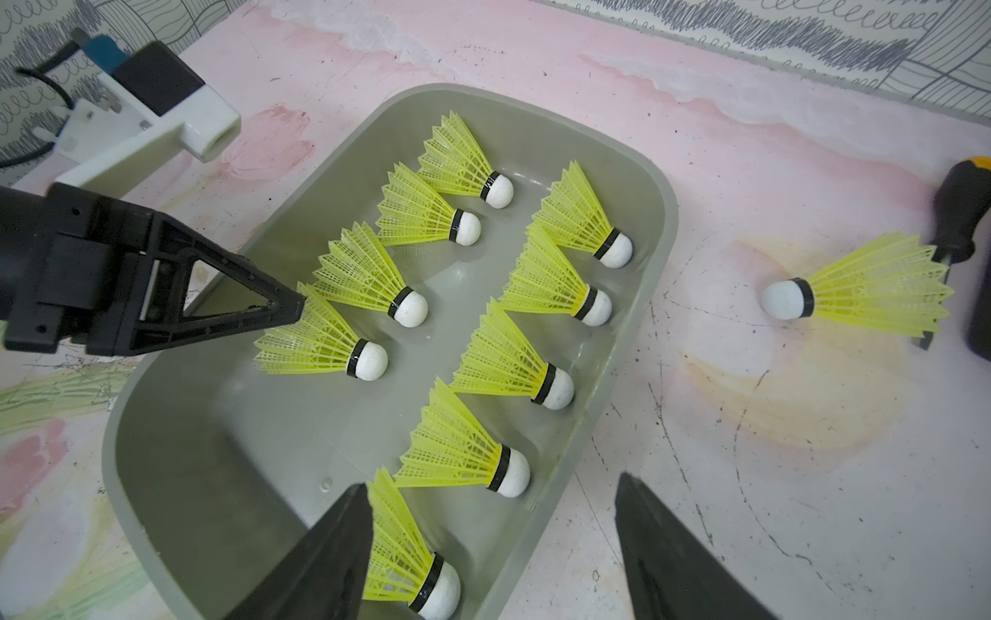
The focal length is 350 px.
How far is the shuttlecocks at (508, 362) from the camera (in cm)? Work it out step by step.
Actual size ≈ 7.5 cm
Edge pixels: (469, 343), (573, 394)
Apparent size = √((573 - 469)² + (394 - 343)²) = 116 px
Depth = focal length · actual size / apparent size = 350 · 7.5 / 116 = 22.6 cm
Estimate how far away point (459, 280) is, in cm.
28.9
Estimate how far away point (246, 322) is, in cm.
19.8
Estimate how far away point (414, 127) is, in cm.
31.4
